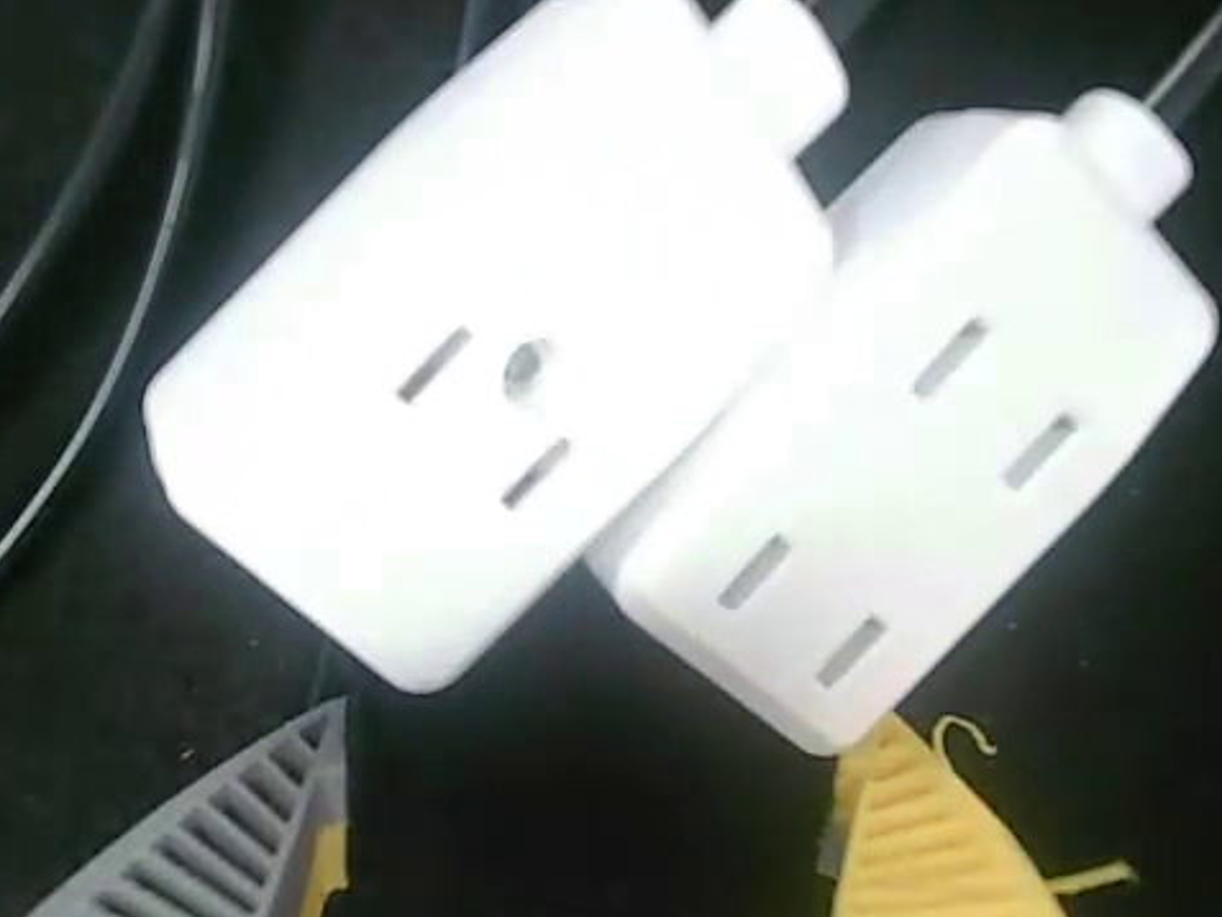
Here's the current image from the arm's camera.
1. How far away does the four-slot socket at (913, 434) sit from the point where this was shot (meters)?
0.092 meters
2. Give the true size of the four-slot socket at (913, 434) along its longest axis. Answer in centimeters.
5.7 centimeters
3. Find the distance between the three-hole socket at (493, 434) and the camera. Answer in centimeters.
8.8 centimeters
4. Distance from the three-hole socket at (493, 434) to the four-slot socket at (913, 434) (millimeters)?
34 millimeters
